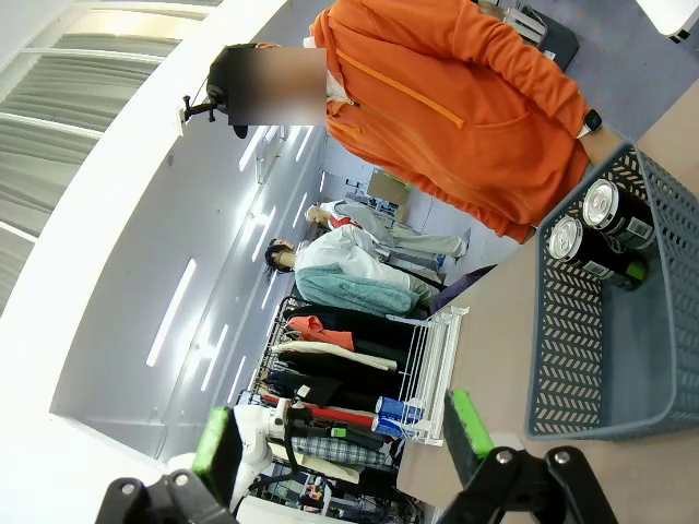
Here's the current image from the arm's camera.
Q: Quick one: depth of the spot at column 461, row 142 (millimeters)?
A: 684 mm
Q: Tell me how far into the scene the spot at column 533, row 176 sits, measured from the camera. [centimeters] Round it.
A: 68 cm
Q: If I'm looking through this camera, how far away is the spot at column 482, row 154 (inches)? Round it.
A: 27 in
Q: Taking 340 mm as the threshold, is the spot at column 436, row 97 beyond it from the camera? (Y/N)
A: Y
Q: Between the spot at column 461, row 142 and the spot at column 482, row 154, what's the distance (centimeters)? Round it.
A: 4 cm
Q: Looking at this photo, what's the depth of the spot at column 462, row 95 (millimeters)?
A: 646 mm
